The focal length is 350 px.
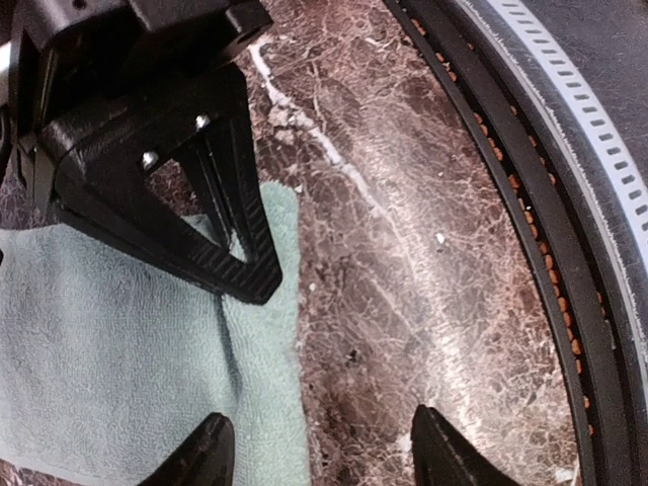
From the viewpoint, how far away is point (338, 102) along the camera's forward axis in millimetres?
179

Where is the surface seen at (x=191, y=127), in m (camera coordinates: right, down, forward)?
(-0.035, -0.033, 0.090)

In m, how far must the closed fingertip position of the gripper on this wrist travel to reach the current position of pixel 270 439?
0.04

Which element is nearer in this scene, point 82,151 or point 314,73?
point 82,151

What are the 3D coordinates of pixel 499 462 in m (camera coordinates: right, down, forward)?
(0.087, 0.102, 0.125)

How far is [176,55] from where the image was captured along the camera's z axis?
0.248ft

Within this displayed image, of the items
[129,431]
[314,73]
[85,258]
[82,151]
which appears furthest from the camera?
[314,73]

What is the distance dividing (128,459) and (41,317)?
88mm

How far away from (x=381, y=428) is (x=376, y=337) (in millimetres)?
41

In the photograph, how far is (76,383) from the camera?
135mm

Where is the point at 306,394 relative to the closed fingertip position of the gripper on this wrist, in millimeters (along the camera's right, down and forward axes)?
(-6, 10, 46)

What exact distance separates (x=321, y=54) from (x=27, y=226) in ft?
0.69

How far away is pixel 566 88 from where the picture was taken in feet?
0.59

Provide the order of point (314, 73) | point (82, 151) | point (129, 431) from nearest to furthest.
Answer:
point (82, 151)
point (129, 431)
point (314, 73)

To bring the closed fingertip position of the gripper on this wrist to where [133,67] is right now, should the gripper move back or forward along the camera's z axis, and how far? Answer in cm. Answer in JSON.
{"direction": "back", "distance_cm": 2.8}

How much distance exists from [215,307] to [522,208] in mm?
159

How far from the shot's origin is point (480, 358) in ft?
0.46

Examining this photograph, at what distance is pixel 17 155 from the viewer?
0.278 feet

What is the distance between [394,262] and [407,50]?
0.451 ft

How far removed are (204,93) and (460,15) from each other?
8.51 inches

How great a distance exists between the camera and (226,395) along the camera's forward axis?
0.13m

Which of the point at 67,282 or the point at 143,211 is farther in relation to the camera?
the point at 67,282

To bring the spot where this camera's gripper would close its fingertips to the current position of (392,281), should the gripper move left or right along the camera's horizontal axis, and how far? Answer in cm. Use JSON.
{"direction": "right", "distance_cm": 3.2}

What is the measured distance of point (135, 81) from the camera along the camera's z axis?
0.07m

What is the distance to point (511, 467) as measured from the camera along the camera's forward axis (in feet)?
0.41

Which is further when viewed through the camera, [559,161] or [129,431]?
[559,161]

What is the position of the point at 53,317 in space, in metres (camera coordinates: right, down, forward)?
(-0.138, 0.038, 0.144)
